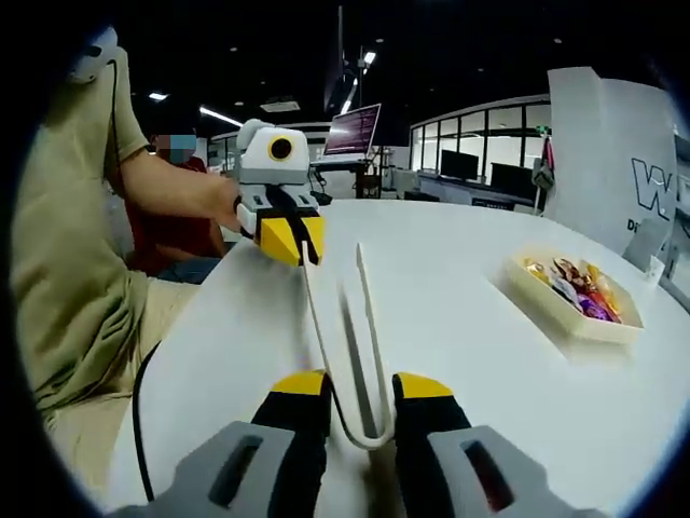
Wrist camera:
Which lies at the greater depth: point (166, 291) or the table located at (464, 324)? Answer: Point (166, 291) is further away.
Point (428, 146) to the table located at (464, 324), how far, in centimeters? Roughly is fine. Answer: Just about 632 centimeters.
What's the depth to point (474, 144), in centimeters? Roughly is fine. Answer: The camera is 367 centimeters from point (474, 144).
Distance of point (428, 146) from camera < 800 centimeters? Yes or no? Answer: Yes.
